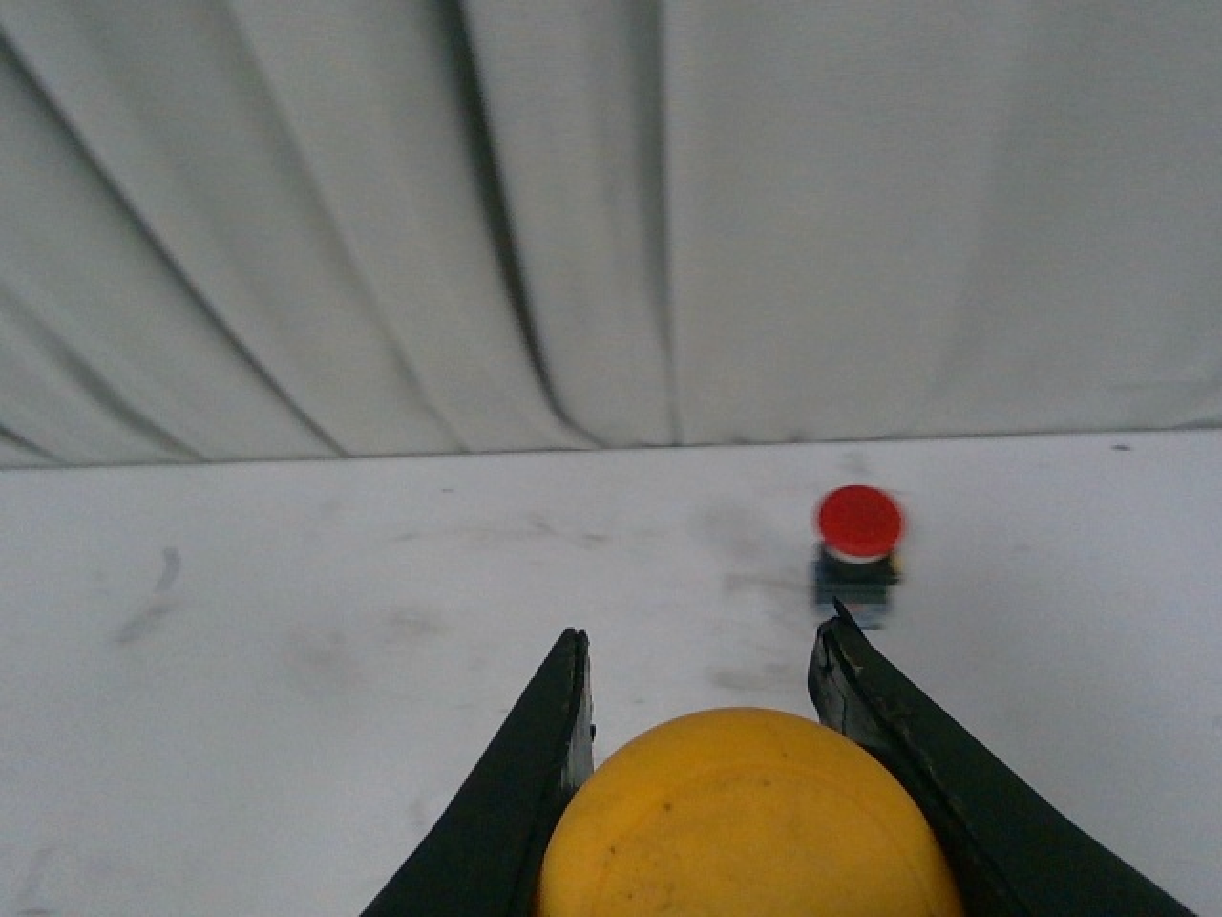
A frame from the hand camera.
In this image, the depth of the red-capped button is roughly 33.2 cm.
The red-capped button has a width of 3.6 cm.
